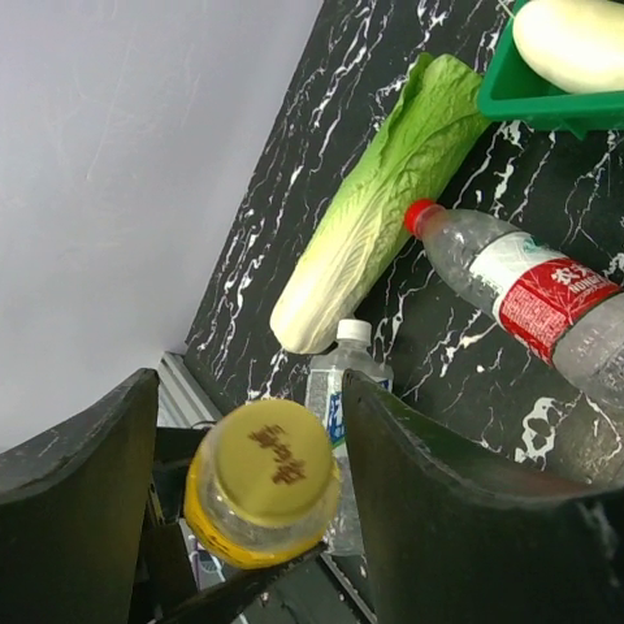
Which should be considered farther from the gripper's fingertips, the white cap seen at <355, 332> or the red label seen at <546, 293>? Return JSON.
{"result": "white cap"}
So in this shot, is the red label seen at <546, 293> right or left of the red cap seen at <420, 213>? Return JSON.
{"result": "right"}
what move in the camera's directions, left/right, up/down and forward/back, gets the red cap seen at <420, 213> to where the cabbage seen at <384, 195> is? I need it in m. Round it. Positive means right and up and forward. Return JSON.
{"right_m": -0.03, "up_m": 0.02, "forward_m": 0.01}
